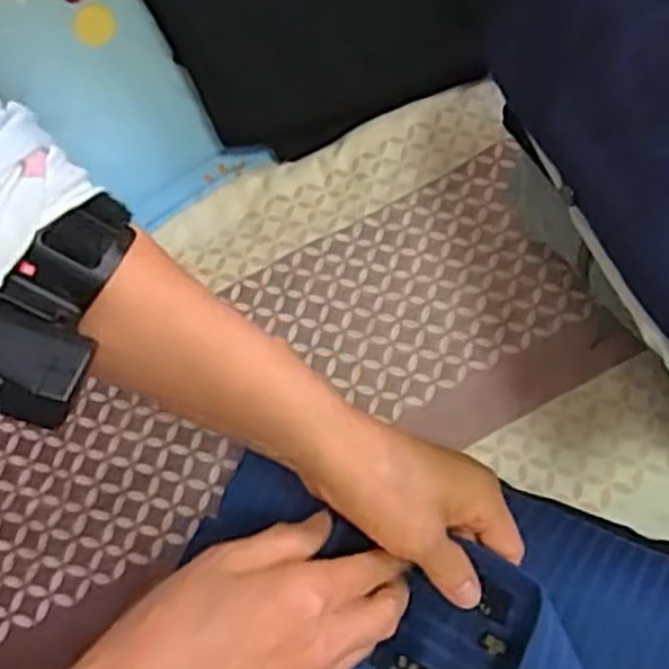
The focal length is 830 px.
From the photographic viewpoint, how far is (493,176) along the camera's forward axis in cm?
61.4

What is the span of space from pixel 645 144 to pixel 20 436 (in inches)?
18.82

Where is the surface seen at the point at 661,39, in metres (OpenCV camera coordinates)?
(0.164, -0.149, 0.380)

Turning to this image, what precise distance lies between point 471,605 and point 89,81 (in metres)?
0.496

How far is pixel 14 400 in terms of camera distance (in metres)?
0.339

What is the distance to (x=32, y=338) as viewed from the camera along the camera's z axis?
34.3 centimetres

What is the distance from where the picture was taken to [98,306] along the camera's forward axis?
1.195 feet

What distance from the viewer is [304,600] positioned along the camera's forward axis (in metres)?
0.361

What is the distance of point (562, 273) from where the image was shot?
0.576 m

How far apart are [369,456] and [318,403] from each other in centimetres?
3.3

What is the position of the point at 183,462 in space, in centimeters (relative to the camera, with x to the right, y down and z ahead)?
(-9.3, 8.2, 60.0)

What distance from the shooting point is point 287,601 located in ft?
1.182

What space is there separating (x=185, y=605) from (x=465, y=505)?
0.414 ft

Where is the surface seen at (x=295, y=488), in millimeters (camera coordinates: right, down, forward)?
(-17, 85, 501)

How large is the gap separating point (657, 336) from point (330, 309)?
31.7cm

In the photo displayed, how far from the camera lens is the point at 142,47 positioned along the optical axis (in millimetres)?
669

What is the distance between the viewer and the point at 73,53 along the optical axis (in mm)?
681

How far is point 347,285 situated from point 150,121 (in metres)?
0.211
